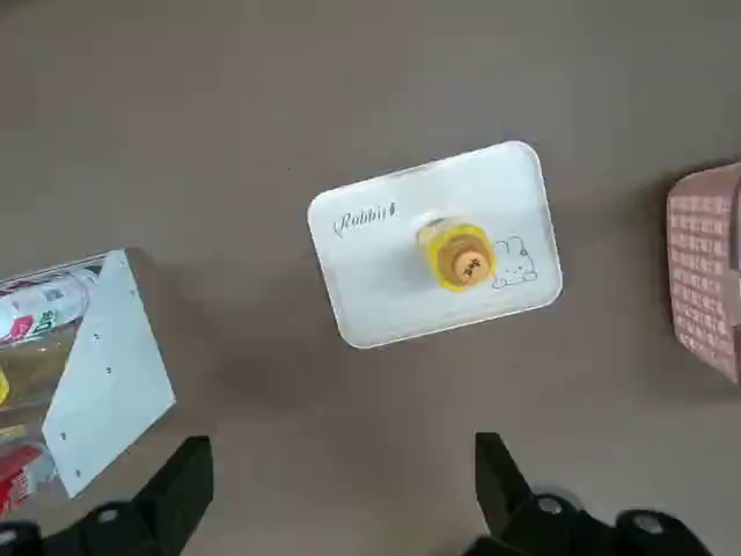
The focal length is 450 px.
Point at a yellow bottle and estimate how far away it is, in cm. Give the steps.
Location: (459, 254)
Endpoints: (430, 264), (487, 236)
Size in pixels = √((487 − 430)² + (264 − 236)²) = 64 px
True size ≈ 6.0 cm
Depth = focal length × true size / size in pixels = 450 × 6.0 / 64 = 42.2 cm
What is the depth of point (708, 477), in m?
0.633
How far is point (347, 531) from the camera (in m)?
0.685
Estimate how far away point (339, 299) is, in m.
0.616
